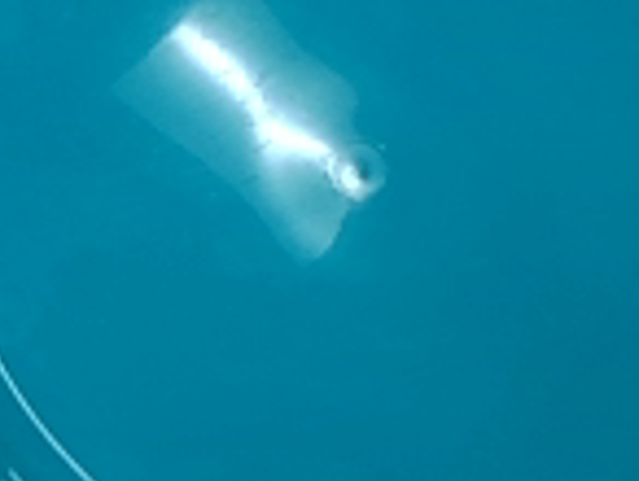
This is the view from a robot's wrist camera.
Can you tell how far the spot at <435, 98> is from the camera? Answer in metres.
0.203
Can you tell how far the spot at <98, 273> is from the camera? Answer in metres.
0.224
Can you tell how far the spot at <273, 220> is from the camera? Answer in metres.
0.213
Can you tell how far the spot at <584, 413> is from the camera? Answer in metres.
0.203
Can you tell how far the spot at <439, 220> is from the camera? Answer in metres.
0.205
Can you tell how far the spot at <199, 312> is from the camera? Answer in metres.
0.220
